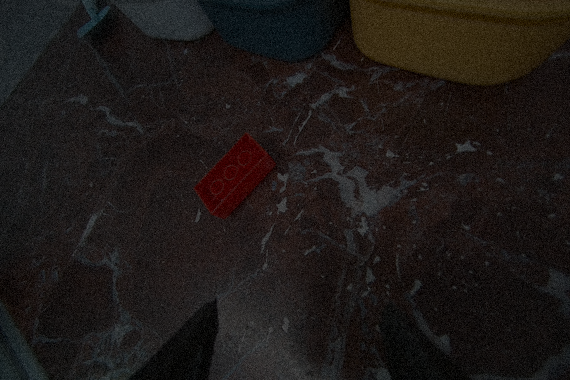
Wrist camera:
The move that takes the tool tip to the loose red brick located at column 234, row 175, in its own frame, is 5.0 cm left, 1.7 cm up and 10.8 cm forward.
